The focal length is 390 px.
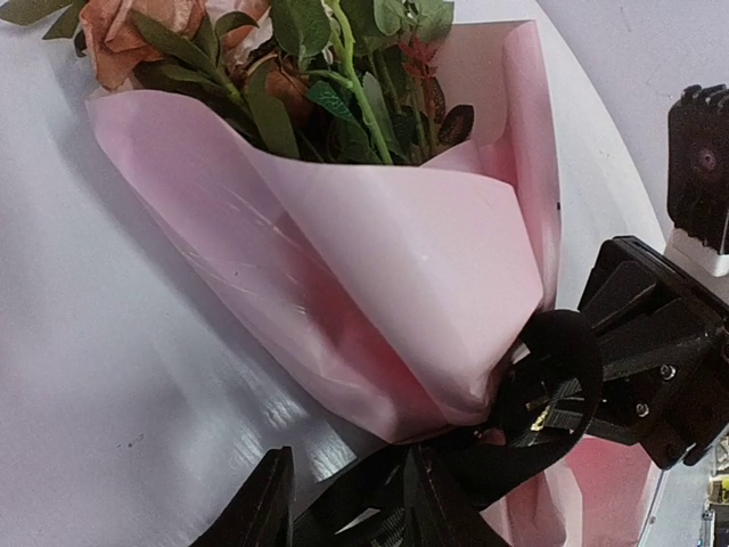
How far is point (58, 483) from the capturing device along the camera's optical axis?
0.098 metres

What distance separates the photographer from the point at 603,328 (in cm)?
11.7

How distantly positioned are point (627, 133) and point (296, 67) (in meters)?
0.627

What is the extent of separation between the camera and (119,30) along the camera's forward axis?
94 millimetres

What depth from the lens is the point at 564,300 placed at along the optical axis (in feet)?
0.926

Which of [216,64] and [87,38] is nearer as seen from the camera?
[87,38]

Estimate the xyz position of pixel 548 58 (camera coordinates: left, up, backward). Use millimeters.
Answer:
(-254, 272, -416)

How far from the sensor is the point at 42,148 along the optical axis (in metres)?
0.121

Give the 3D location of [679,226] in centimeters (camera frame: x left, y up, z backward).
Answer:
(-12.0, 1.5, -10.8)

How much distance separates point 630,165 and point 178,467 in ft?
2.193

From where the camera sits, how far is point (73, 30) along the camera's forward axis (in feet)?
0.422

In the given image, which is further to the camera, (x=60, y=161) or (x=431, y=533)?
(x=60, y=161)

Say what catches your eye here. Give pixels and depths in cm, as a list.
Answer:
- smooth pale-pink paper cone [399, 262]: 8.2 cm

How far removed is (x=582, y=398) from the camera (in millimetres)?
103

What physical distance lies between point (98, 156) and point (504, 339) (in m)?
0.167

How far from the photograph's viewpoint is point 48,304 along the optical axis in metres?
0.114

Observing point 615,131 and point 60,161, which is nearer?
point 60,161

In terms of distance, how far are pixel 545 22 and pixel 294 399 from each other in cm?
62.6
